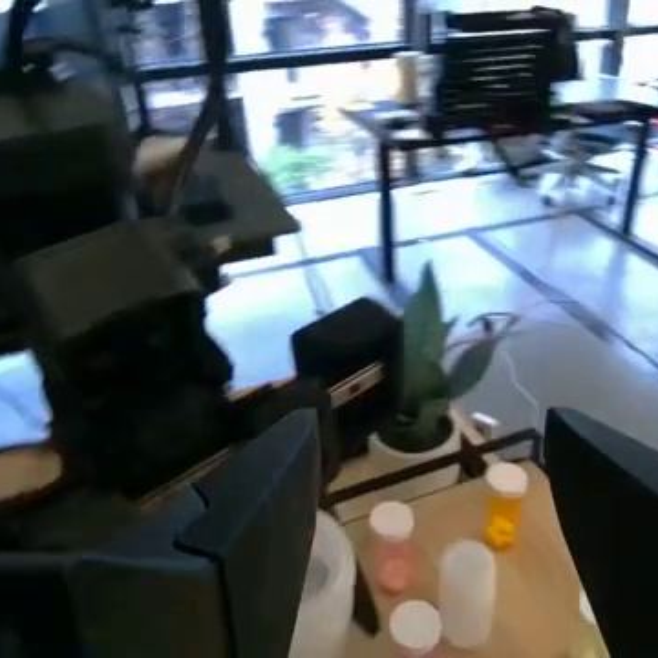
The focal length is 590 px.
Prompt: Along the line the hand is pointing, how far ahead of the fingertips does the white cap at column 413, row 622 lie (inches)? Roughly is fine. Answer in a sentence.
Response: The approach-axis offset between the TCP and the white cap at column 413, row 622 is 5 inches.

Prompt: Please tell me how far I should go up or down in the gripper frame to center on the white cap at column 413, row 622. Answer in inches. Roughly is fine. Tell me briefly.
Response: Move 8 inches down.

